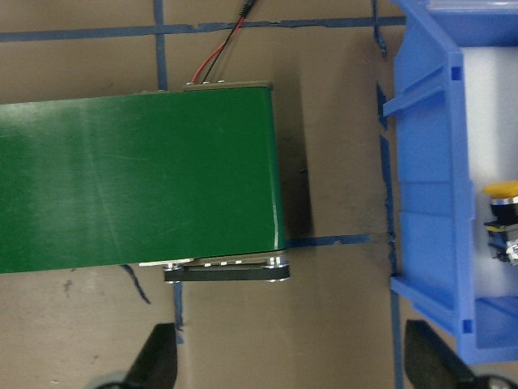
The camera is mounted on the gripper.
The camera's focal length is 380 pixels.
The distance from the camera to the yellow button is 363 millimeters.
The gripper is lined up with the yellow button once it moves 225 millimeters right and 39 millimeters up.
